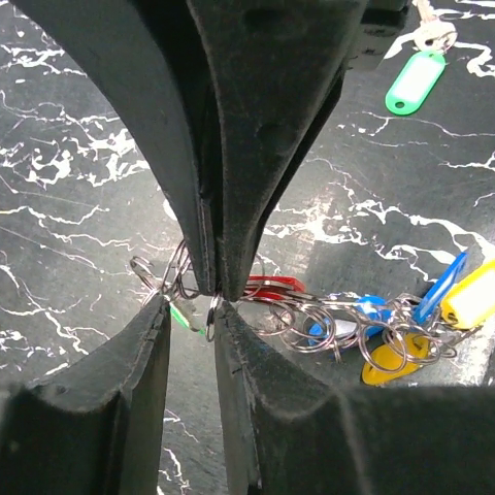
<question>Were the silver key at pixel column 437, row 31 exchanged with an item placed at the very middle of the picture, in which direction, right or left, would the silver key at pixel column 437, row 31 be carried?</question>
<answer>left</answer>
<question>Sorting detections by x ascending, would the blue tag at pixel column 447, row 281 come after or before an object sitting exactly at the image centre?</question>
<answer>after</answer>
